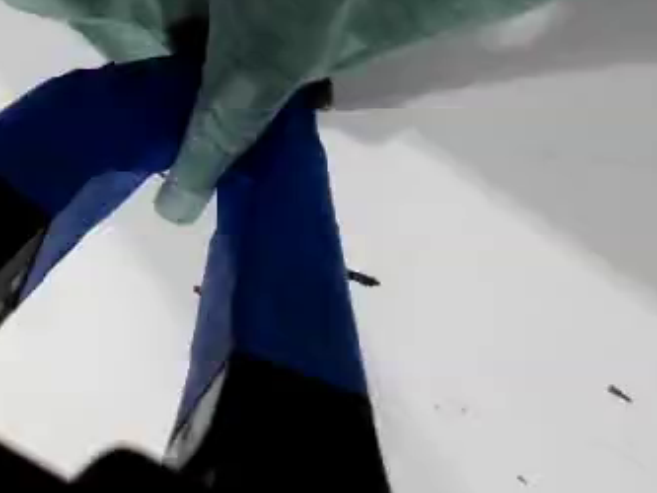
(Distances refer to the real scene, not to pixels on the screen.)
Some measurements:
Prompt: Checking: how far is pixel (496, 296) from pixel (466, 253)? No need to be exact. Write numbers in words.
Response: One centimetre.

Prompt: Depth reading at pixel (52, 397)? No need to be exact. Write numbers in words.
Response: Twenty-six centimetres.

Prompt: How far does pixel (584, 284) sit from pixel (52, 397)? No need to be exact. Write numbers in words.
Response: Sixteen centimetres.

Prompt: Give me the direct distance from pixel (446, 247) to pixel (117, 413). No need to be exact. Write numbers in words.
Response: Twelve centimetres.

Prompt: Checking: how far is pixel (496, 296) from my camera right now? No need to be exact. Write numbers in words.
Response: Seventeen centimetres.

